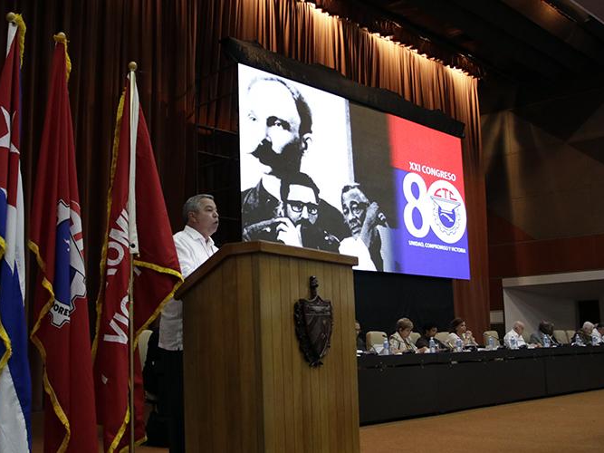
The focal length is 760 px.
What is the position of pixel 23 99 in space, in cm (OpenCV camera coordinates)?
(-288, -132, 784)

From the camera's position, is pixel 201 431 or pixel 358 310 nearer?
pixel 201 431

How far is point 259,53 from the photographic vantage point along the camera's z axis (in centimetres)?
909

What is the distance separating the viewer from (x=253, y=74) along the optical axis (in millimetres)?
9015

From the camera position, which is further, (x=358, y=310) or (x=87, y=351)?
(x=358, y=310)

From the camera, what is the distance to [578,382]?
934 cm

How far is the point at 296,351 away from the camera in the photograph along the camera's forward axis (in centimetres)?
274

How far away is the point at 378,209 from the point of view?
10830 mm

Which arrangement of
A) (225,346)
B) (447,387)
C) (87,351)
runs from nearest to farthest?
(225,346), (87,351), (447,387)

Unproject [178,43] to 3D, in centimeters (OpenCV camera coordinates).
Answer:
(-154, -228, 945)

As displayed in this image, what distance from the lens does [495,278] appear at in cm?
1569

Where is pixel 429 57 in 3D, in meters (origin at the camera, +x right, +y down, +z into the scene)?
(2.32, -3.07, 13.76)

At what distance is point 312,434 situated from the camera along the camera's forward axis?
2756 millimetres

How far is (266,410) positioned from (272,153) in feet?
22.1

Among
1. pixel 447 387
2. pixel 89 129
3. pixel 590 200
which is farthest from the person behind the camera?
pixel 590 200

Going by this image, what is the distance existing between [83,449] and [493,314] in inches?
525

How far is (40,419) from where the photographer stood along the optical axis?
6894 millimetres

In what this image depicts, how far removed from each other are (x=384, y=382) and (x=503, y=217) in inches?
397

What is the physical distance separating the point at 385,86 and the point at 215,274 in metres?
10.4

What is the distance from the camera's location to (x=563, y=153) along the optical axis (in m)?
15.1

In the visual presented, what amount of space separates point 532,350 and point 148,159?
618cm

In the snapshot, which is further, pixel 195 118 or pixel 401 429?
pixel 195 118

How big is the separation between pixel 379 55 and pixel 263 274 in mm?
10667
